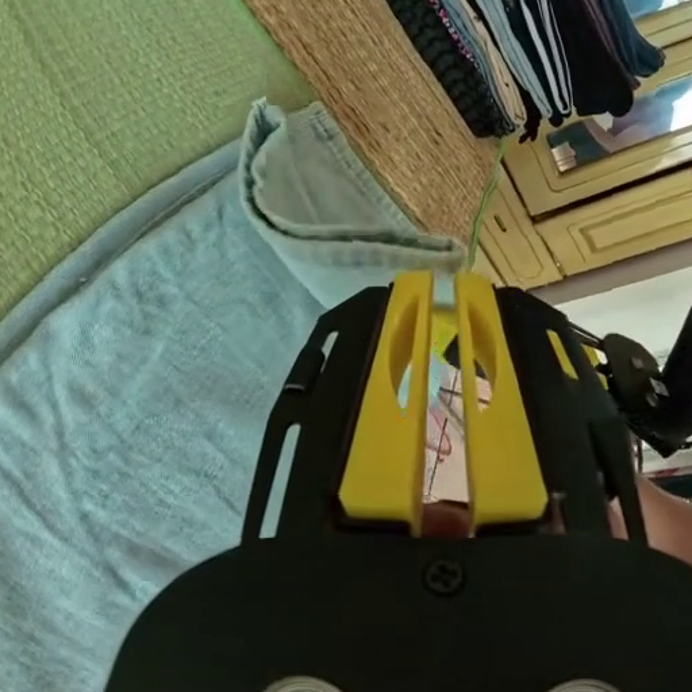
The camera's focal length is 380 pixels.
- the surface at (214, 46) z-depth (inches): 17.1
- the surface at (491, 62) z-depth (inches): 31.7
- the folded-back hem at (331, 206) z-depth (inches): 21.0
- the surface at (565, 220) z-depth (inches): 70.5
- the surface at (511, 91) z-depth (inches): 33.5
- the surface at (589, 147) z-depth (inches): 56.6
